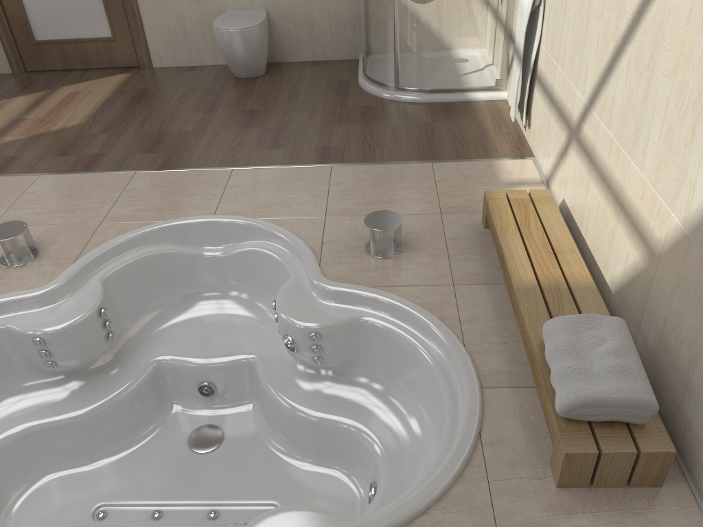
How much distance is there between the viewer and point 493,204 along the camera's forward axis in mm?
2393

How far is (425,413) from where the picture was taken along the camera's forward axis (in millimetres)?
2124

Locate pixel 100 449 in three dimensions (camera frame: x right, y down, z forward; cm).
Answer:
(-100, 74, 242)

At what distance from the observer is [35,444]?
232cm

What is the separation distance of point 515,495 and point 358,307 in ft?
2.92

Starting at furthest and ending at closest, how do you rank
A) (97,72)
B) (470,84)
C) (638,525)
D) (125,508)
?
1. (97,72)
2. (470,84)
3. (125,508)
4. (638,525)

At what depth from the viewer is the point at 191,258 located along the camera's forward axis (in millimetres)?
2680

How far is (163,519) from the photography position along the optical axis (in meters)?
2.23

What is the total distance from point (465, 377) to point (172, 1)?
11.8 ft

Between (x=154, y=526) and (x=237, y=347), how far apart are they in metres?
0.74

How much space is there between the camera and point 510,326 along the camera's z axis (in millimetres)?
2014

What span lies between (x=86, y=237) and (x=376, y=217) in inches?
49.6

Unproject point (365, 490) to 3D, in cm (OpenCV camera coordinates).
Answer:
(5, 84, 224)

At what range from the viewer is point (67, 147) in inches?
134

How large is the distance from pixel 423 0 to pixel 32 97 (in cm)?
267

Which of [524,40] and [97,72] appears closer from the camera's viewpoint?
[524,40]

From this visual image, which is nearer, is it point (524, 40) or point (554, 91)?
point (554, 91)

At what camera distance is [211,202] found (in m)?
2.80

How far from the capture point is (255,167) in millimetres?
3064

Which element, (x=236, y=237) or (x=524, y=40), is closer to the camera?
(x=236, y=237)

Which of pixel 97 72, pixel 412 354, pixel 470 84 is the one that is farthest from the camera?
pixel 97 72

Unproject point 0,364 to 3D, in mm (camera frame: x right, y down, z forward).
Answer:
(-1334, 382, 2313)

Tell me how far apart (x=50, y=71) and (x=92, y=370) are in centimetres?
306
